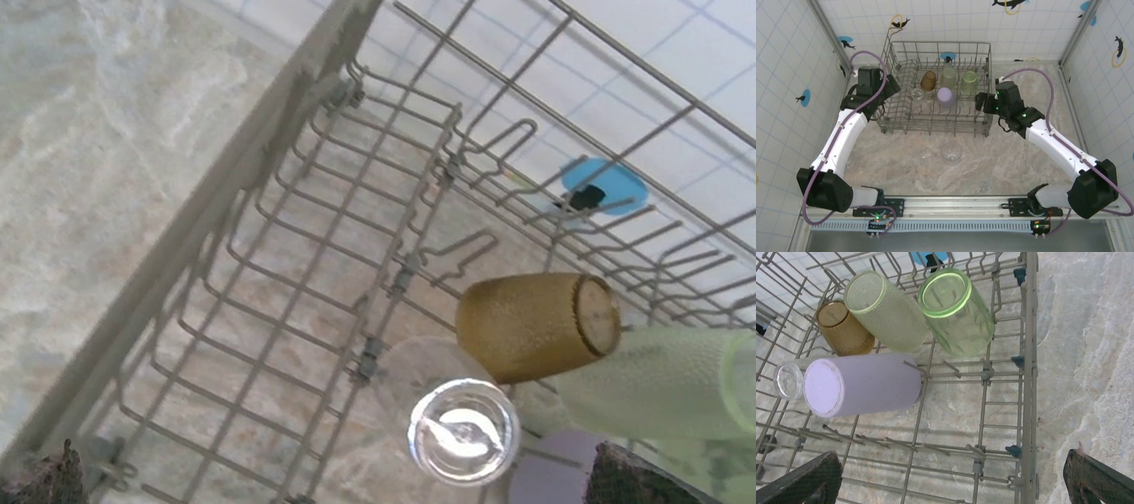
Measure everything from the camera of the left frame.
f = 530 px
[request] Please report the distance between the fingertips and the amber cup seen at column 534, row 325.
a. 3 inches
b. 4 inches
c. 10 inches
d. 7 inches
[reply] c
